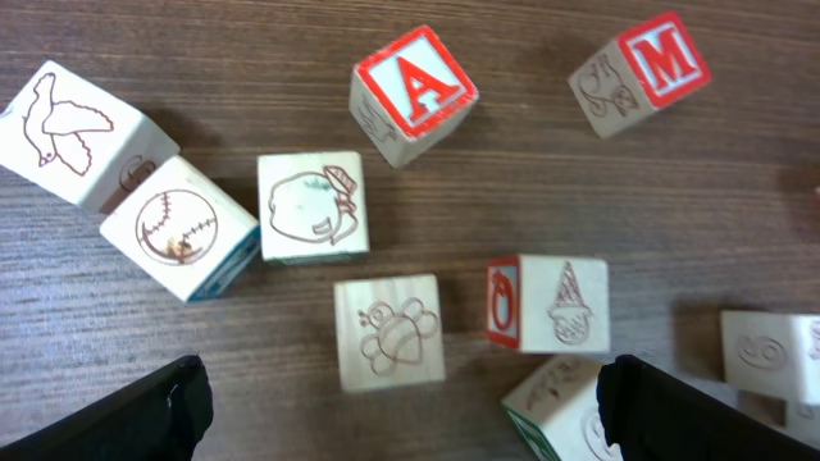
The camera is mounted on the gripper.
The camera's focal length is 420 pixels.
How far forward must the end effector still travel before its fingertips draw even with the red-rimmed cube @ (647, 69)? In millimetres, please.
87
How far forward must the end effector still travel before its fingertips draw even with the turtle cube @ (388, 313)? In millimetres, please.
26
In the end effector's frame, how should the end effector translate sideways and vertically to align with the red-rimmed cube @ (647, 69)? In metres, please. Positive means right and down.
(+0.085, -0.059)
